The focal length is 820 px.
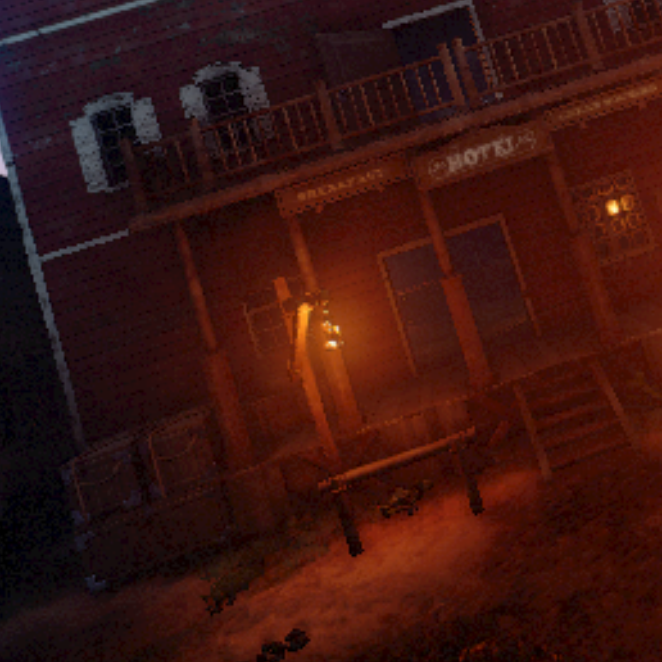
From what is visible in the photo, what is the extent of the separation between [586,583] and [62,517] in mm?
13030

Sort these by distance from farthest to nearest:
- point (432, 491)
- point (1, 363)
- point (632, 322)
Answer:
point (1, 363), point (632, 322), point (432, 491)

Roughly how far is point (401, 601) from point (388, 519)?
8.56ft

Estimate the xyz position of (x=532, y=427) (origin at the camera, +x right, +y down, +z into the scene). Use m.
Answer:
(2.67, 1.21, 11.00)

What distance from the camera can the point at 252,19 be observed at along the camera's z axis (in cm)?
1486

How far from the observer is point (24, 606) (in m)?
14.1

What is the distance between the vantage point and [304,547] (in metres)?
11.5

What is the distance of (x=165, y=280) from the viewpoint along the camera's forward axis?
15.6m

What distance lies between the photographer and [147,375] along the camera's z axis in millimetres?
15855

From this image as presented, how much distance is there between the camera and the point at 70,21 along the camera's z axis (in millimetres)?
15310

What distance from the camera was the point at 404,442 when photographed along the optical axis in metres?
12.4

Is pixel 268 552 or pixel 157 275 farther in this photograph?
pixel 157 275

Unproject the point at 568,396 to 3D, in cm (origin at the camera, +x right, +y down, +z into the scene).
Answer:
(329, 87, 1141)

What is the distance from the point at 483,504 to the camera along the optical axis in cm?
1067

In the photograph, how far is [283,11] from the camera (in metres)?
14.8

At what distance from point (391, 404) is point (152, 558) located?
3.88 metres

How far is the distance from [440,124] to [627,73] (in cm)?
286

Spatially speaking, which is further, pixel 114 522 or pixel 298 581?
pixel 114 522

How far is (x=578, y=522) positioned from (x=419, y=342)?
11.1m

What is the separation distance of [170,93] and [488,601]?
10758 millimetres

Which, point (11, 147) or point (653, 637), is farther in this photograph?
point (11, 147)

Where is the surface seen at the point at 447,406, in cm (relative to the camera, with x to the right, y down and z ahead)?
(174, 101, 1224)

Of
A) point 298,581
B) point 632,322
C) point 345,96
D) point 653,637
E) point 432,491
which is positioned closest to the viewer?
point 653,637
